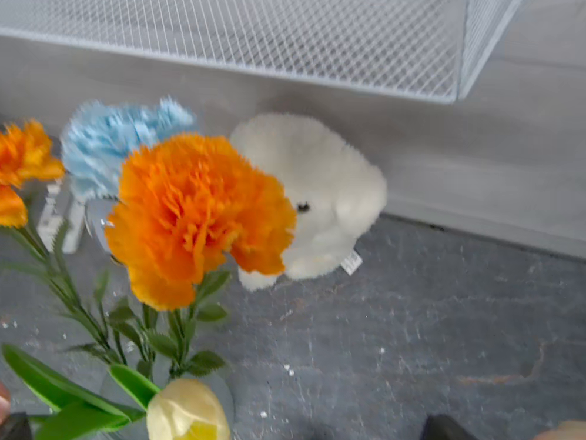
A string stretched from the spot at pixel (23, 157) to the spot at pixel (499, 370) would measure 50.1 cm.
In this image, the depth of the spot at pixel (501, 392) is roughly 46.9 cm.
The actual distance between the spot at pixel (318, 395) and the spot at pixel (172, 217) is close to 36.5 cm.
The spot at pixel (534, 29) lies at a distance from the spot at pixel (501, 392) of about 34.0 cm.
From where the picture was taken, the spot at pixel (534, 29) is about 34.1 cm away.
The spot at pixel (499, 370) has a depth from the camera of 47.9 cm.
